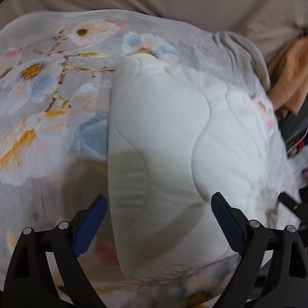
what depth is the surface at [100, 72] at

27.2 centimeters

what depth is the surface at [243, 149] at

14.5 centimeters

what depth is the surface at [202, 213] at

11.7 centimeters

